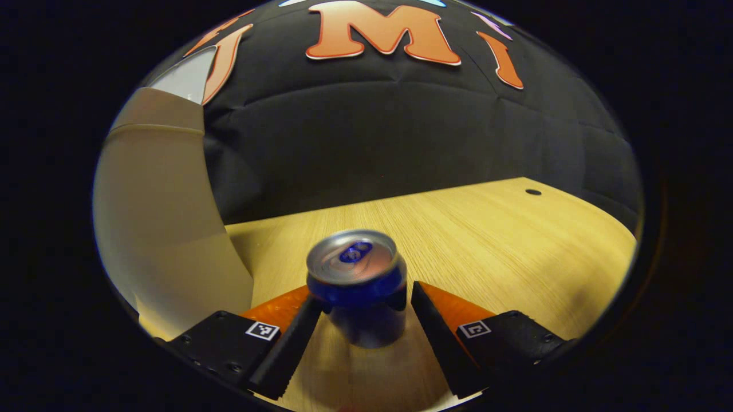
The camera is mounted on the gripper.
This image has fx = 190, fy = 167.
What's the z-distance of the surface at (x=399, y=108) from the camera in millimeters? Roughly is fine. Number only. 343
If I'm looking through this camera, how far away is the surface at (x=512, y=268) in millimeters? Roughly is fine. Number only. 196
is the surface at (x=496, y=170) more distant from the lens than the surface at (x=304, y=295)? yes
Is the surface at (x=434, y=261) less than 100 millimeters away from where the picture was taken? no
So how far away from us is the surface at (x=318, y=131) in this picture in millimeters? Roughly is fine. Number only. 349
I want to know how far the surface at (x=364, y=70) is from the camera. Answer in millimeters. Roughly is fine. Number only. 278
